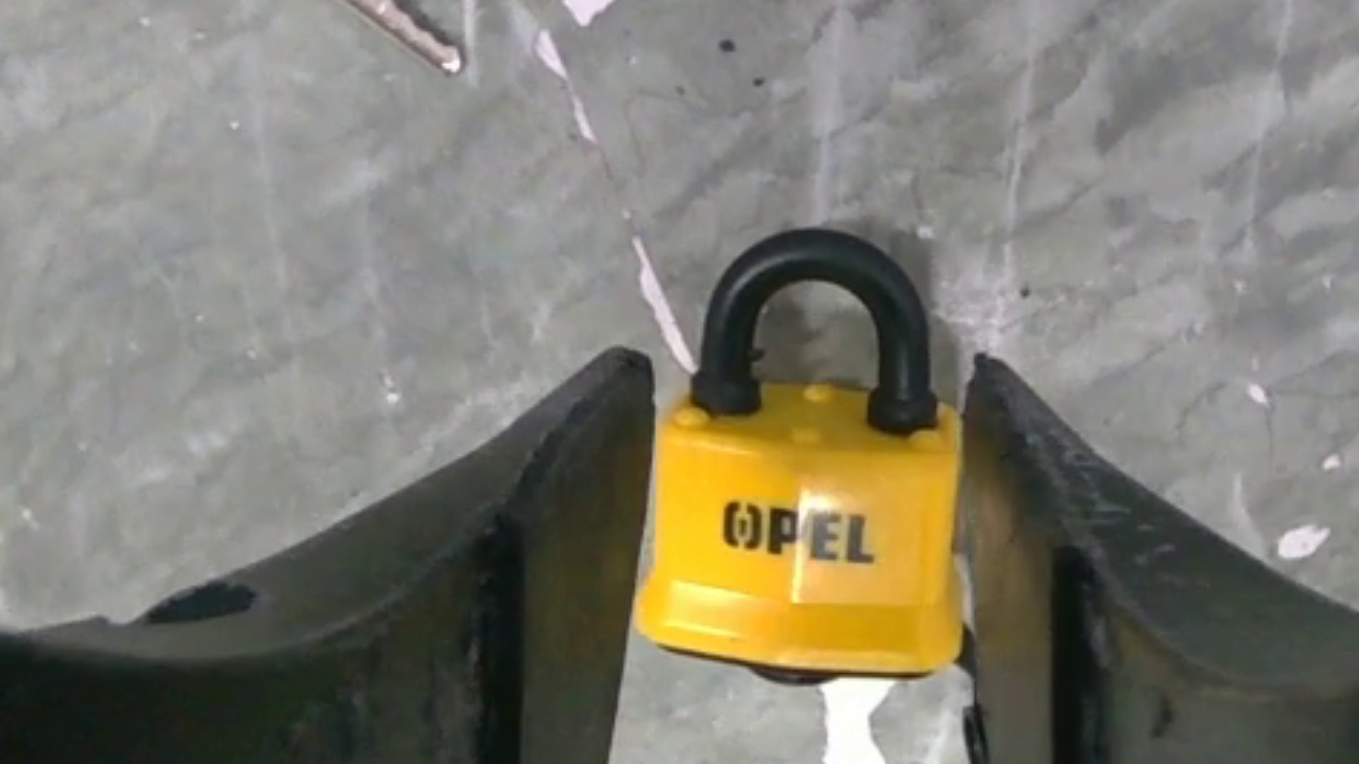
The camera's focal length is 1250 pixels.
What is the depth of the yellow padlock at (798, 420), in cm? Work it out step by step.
Physical size ≈ 6.6 cm
Opposite edges: (798, 231), (798, 682)
Size in pixels = 682 − 231 = 451 px
Distance from the camera = focal length × physical size ÷ size in pixels = 1250 × 6.6 ÷ 451 = 18.3 cm
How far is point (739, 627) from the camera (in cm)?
17.8
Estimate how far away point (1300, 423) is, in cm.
19.6
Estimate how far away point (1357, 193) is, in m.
0.182
